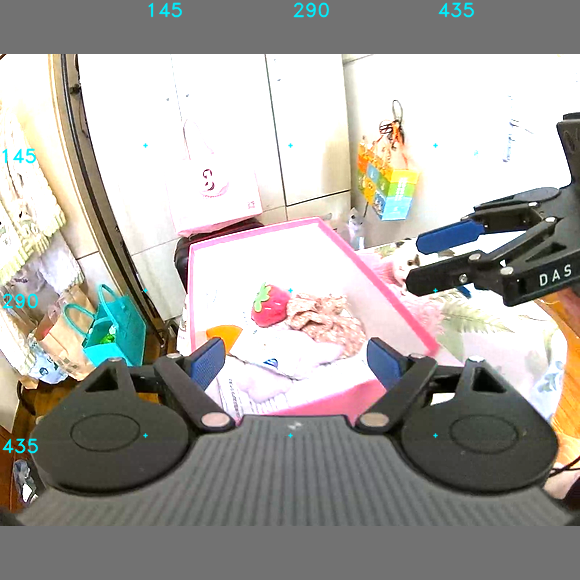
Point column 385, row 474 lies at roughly 0.040 m from the camera.
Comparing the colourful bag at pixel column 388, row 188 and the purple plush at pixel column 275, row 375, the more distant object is the colourful bag.
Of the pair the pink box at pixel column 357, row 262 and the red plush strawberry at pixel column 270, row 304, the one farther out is the red plush strawberry.
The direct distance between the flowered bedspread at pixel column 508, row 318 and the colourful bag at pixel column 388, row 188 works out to 0.596 m.
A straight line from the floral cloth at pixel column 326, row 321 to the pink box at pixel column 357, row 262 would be 0.079 m long.
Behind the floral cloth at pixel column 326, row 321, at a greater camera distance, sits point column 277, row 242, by 0.094 m.
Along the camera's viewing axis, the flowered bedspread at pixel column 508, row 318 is 0.335 m out.
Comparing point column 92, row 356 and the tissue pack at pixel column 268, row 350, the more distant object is point column 92, row 356.
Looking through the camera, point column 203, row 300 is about 0.379 m away.
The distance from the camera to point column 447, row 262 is 0.132 m.
